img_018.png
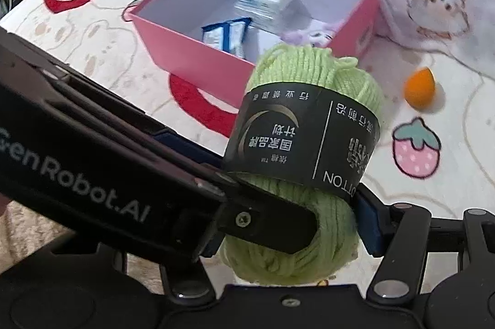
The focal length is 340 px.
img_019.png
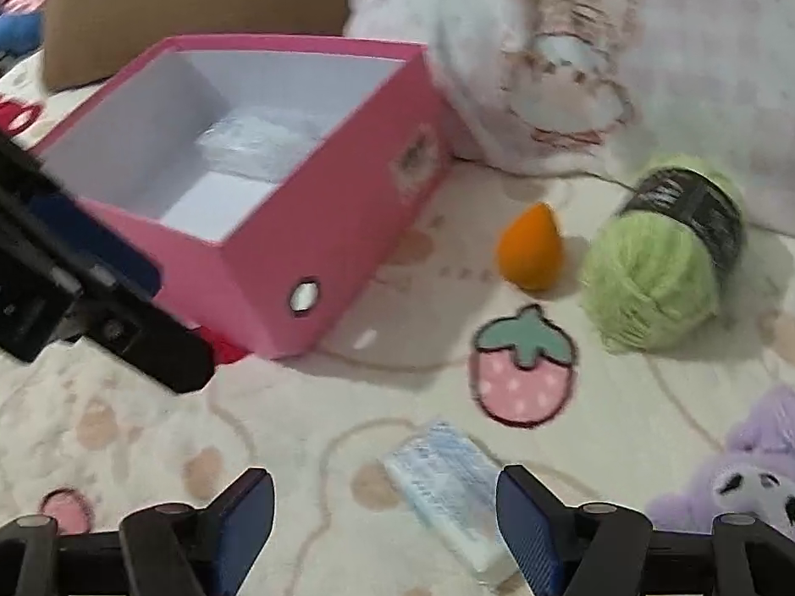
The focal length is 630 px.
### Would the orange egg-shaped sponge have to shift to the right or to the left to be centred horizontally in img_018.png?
Left

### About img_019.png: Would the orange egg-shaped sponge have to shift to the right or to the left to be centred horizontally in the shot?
Left

